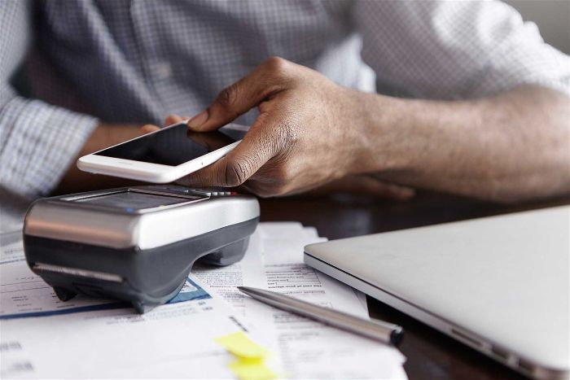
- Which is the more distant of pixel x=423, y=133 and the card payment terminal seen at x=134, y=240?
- pixel x=423, y=133
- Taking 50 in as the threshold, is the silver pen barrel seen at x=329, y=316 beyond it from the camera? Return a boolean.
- false
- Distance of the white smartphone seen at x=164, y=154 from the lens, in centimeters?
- 57.5 cm
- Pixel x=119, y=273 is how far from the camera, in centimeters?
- 51.2 cm
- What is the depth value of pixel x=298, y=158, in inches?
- 27.2 in
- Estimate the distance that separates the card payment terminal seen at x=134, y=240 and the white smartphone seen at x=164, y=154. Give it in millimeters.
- 90 mm
